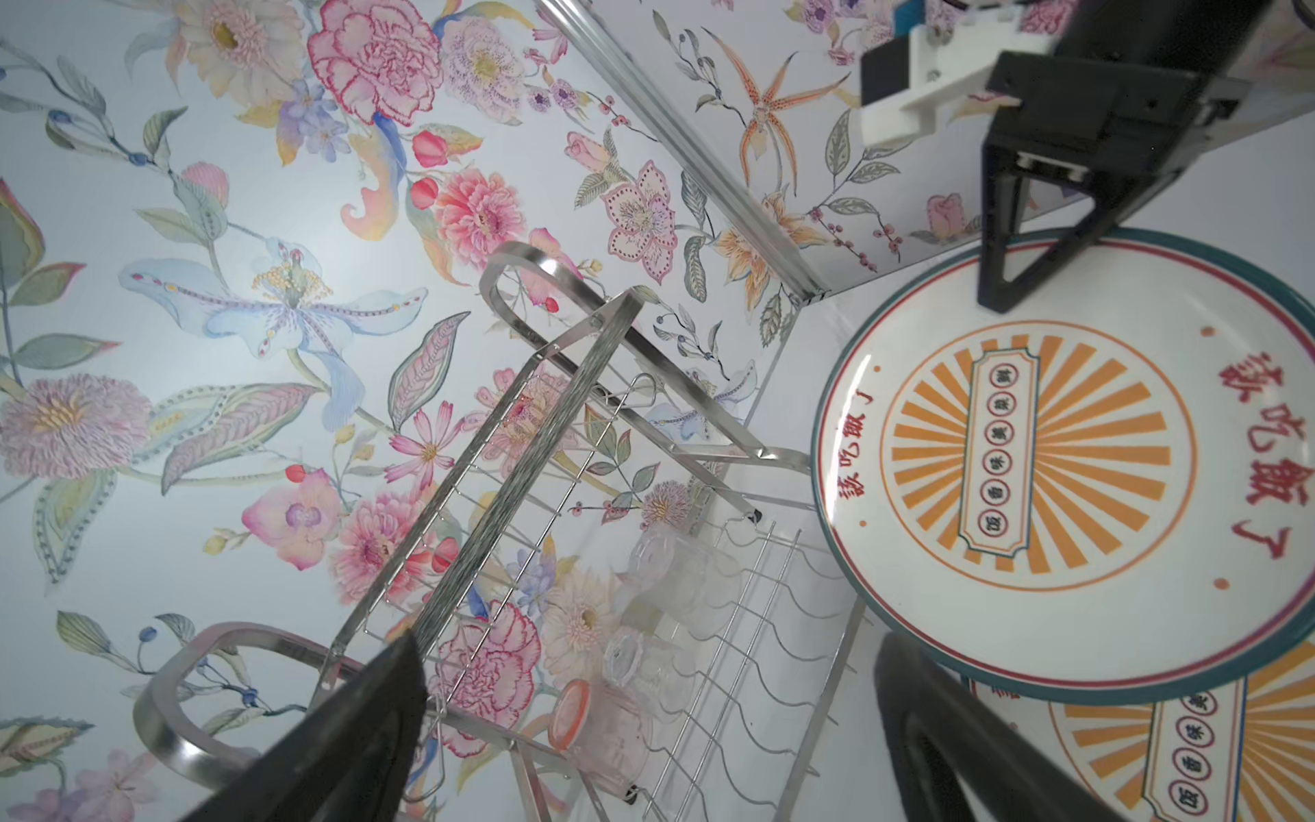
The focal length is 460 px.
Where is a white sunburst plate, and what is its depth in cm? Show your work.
Position in the image: (1066, 460)
Opposite edges: (1064, 270), (1064, 701)
Size in the image = 701 - 270 = 431 px
Physical size: about 17.9 cm
Depth = focal length * physical size / size in the image = 460 * 17.9 / 431 = 19.1 cm
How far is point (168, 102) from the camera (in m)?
0.484
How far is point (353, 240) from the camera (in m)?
0.553
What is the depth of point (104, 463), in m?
0.437
